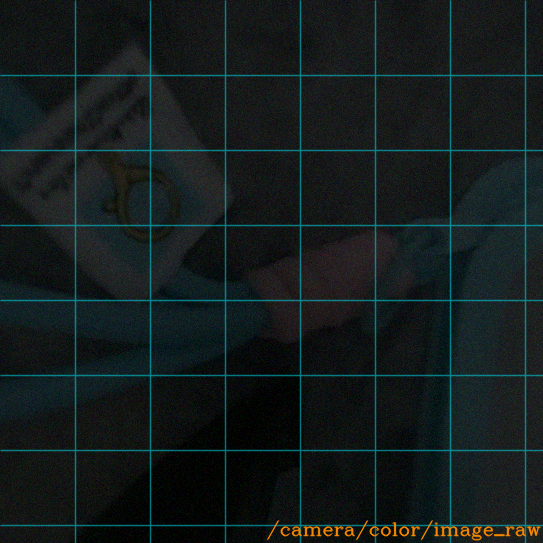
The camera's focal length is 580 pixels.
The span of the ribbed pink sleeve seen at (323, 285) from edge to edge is 17 millimeters.
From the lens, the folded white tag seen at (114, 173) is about 91 millimeters away.
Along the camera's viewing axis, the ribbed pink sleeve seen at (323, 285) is 110 millimeters out.
